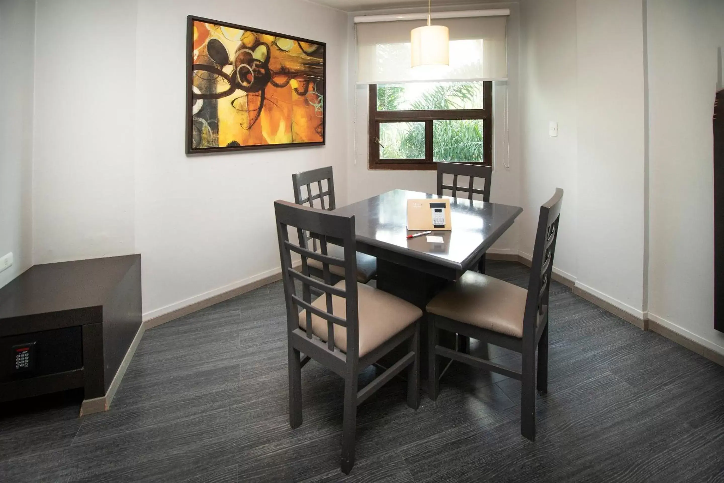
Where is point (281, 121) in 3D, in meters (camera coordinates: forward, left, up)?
(3.43, 0.65, 0.97)

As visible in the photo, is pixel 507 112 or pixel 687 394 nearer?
pixel 687 394

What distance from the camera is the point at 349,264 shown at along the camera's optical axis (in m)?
1.44

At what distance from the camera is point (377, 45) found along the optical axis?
3971 mm

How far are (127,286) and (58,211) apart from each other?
57 cm

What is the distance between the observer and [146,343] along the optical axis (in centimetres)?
255

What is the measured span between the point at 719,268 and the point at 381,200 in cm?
180

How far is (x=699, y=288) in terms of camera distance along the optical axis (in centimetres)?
234

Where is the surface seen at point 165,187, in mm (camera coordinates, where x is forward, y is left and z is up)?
(2771, 1281, 353)

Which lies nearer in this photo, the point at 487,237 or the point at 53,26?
the point at 487,237

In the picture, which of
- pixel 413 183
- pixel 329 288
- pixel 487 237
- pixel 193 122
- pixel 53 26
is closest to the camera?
pixel 329 288

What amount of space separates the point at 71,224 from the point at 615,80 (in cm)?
342

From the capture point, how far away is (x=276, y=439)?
5.72 ft

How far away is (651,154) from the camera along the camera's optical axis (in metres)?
2.54

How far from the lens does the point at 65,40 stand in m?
2.27

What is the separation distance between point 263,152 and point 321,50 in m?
1.09

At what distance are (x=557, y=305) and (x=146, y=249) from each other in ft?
9.26

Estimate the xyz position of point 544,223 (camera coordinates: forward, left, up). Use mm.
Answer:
(1530, -656, 67)

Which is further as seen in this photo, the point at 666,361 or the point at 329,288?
the point at 666,361

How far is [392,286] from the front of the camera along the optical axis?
6.94ft

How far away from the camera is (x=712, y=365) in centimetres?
222

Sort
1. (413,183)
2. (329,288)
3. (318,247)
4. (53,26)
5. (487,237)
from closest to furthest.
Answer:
(329,288) → (487,237) → (53,26) → (318,247) → (413,183)

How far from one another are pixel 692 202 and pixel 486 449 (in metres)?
1.80
